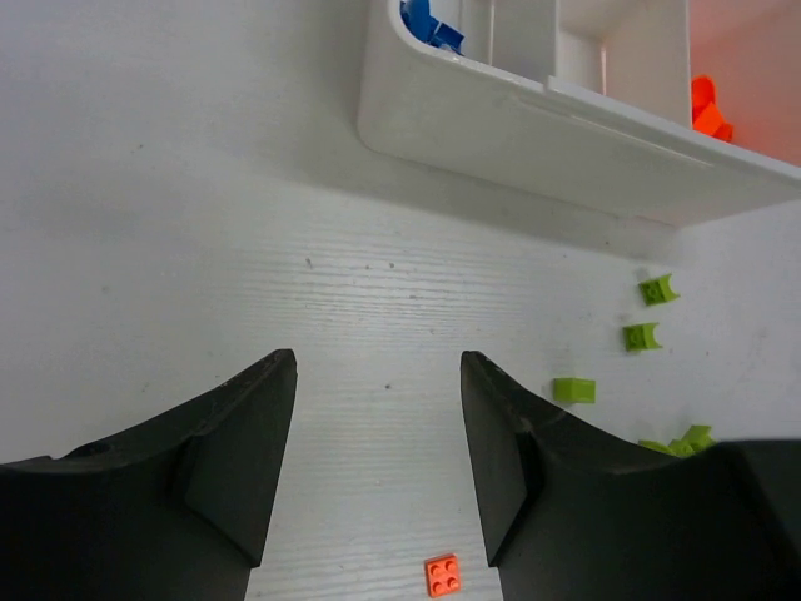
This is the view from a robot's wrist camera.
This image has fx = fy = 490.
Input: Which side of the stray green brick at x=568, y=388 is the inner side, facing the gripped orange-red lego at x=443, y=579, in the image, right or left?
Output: left
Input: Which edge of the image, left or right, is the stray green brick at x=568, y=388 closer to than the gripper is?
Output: right
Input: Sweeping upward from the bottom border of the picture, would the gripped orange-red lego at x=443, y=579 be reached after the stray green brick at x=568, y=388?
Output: no
